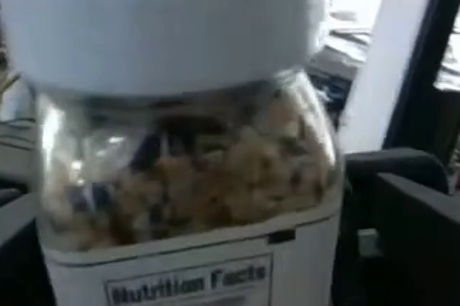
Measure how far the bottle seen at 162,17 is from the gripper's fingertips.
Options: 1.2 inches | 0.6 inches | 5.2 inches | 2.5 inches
2.5 inches
